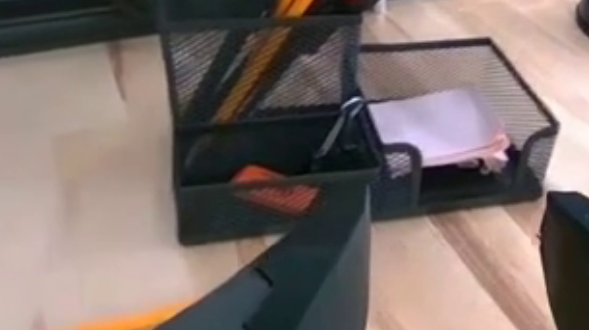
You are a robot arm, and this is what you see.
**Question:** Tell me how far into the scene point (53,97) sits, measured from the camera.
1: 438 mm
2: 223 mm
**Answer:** 1: 438 mm

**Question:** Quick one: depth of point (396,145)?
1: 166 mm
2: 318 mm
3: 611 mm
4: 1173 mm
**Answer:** 2: 318 mm

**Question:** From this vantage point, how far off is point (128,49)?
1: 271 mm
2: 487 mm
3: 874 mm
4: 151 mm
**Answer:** 2: 487 mm

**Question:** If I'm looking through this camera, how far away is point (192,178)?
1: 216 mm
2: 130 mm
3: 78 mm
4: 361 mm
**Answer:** 4: 361 mm

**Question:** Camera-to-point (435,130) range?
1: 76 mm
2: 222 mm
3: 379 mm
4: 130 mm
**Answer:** 3: 379 mm

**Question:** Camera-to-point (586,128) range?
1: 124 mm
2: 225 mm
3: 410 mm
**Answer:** 3: 410 mm

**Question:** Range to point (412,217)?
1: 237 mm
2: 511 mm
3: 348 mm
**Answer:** 3: 348 mm

